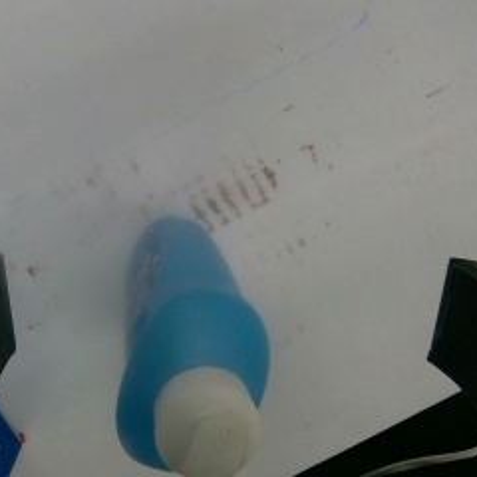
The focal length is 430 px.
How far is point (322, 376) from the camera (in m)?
0.34
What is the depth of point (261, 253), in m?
0.32
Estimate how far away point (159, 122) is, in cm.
29.0
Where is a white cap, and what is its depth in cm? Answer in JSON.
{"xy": [207, 424], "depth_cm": 11.9}
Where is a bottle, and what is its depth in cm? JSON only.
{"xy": [199, 348], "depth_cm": 14.4}
